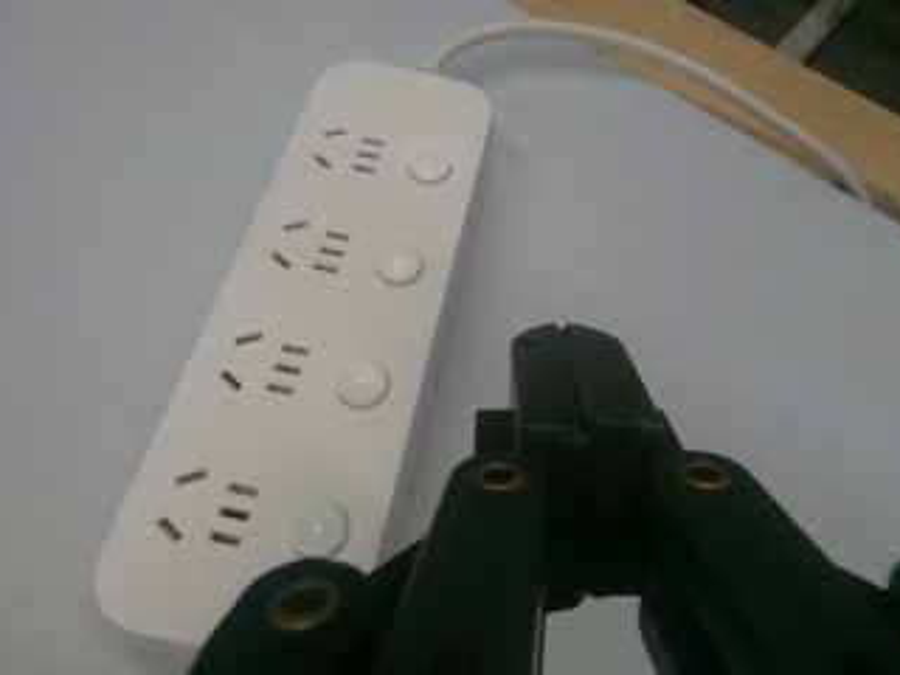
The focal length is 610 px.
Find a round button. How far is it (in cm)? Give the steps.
Position in the image: (319, 530)
Endpoints: (291, 528), (347, 528)
Span in the image = 347 - 291 = 56 px
Real span ≈ 1.5 cm
Depth = focal length * real span / span in the image = 610 * 1.5 / 56 = 16.3 cm
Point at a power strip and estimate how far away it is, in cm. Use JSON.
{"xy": [268, 482], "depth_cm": 16.6}
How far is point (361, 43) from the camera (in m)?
0.291
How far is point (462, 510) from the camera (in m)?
0.066
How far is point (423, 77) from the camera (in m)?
0.241
